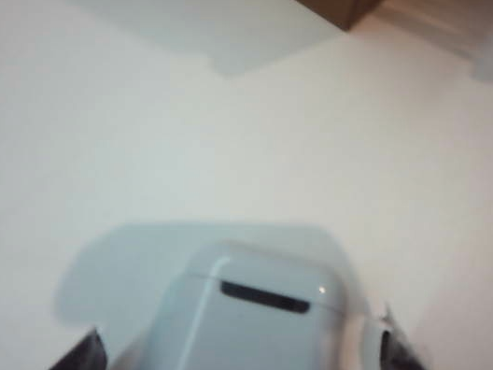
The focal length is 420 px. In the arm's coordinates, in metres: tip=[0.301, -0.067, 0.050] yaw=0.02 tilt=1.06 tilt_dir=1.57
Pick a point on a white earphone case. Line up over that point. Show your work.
White earphone case: pixel (242, 336)
Where the gripper would land: (242, 354)
Error right in the picture ≈ 0.000 m
Error up in the picture ≈ 0.004 m
Picture right, in the arm's axes = (cos(yaw), sin(yaw)) = (cos(0.02), sin(0.02)) = (1.000, 0.020)
Picture up, in the arm's axes = (-sin(yaw), cos(yaw)) = (-0.020, 1.000)
Move = error right · picture right + error up · picture up = 0.000 · (1.000, 0.020) + 0.004 · (-0.020, 1.000) = (0.000, 0.004) m
Goal = tip + move = (0.301, -0.067) + (0.000, 0.004) = (0.301, -0.063) m
Length of the move = √(0.000² + 0.004²) = 0.004 m
Lined up before the move (within 0.02 m)? 0.004 < 0.02, so yes
